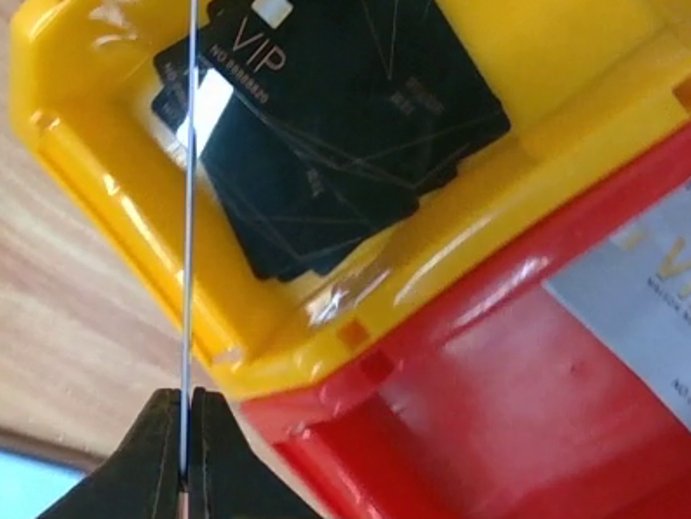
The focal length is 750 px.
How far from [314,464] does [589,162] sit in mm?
116

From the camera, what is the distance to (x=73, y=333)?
0.904 ft

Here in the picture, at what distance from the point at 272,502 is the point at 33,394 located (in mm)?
230

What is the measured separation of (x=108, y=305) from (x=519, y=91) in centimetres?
15.8

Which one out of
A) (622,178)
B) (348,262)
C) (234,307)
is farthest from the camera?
(348,262)

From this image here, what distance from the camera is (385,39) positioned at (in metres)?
0.25

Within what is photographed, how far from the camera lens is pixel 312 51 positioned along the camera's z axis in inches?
9.69

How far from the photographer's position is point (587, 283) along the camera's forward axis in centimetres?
25.7

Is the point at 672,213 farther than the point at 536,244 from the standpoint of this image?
Yes

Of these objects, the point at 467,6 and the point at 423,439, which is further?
the point at 423,439

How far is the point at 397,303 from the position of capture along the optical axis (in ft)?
0.61

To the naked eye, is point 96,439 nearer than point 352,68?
No

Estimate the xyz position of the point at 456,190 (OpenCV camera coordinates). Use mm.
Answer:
(31, -19, 232)

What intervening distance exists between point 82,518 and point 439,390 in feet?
0.67

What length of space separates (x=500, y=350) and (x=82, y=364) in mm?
153

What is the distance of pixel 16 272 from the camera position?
0.27 meters

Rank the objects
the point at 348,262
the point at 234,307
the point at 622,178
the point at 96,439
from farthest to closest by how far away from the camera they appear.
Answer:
the point at 96,439 → the point at 348,262 → the point at 234,307 → the point at 622,178

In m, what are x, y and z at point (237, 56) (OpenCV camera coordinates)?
(-0.036, -0.066, 0.246)

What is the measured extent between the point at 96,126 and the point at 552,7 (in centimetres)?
14.3

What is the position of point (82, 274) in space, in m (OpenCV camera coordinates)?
(-0.100, 0.005, 0.271)

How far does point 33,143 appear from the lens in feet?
0.74

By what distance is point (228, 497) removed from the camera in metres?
0.09

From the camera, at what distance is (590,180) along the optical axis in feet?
0.59
